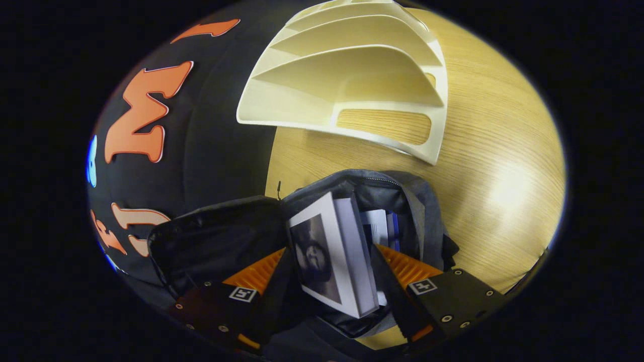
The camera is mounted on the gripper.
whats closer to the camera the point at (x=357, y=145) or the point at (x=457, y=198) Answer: point at (x=457, y=198)
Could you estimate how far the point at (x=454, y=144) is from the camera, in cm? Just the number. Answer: 14.7
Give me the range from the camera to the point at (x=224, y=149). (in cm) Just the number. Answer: 48.7
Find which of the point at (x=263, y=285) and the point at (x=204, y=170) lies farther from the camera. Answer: point at (x=204, y=170)
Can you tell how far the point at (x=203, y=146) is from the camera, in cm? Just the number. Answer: 42.6
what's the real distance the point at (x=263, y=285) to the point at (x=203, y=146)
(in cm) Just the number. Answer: 55.9
